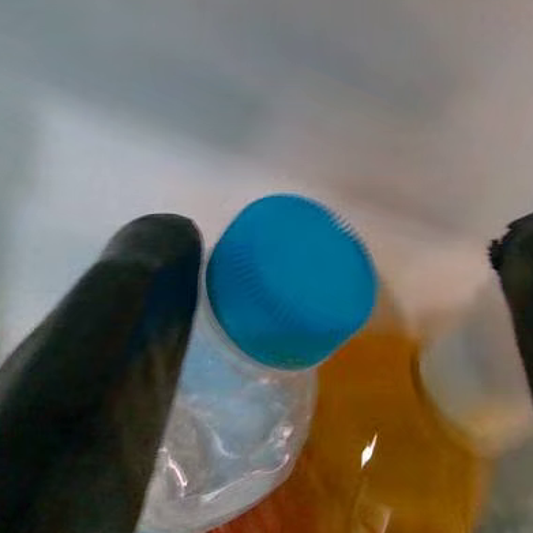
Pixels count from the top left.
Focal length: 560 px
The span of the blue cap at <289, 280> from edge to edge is 3.0 centimetres.
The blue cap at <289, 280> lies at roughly 9.2 centimetres from the camera.
